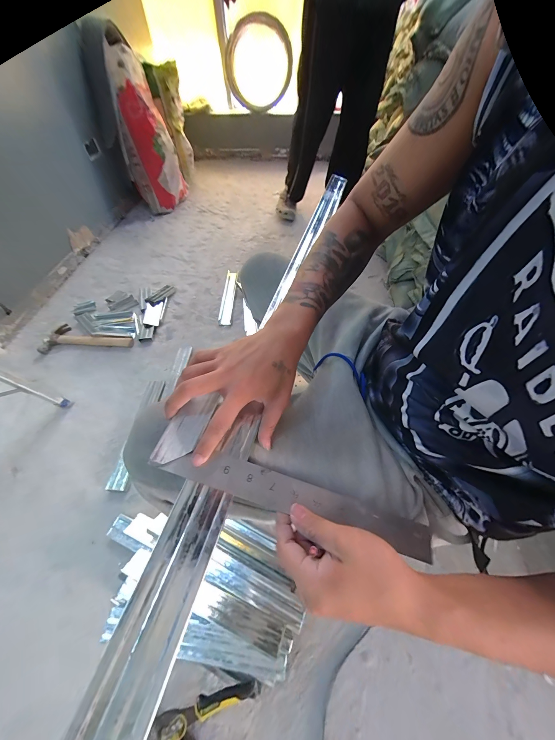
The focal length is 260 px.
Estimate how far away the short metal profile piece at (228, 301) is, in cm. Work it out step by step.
Opposite edges: (231, 272), (223, 326)
Physical size ≈ 23.3 cm
Size in pixels = √((231 - 223)² + (326 - 272)²) = 55 px
Depth = focal length × physical size / size in pixels = 260 × 23.3 / 55 = 110.1 cm
